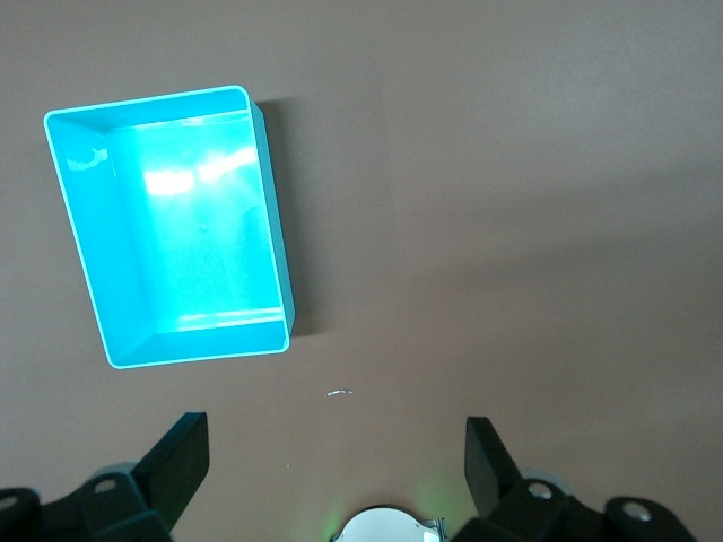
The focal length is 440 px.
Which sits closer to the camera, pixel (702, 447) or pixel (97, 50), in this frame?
pixel (97, 50)
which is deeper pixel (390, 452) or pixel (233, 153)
pixel (390, 452)
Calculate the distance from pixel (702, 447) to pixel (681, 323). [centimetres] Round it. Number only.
22
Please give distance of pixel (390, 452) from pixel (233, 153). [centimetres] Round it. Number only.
52
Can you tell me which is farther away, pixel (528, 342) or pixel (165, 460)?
pixel (528, 342)
